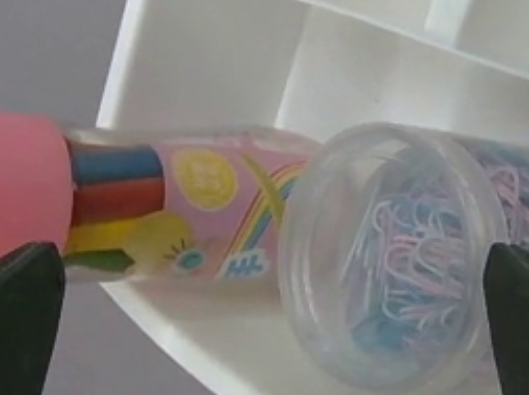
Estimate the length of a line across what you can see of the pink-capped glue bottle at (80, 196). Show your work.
Physical size ~ 3.6 cm
Edge pixels: (76, 274), (85, 130)
Apparent size = sqrt((85 - 76)**2 + (274 - 130)**2) = 144 px
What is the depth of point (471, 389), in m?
0.206
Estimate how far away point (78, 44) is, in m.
0.365
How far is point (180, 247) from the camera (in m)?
0.217
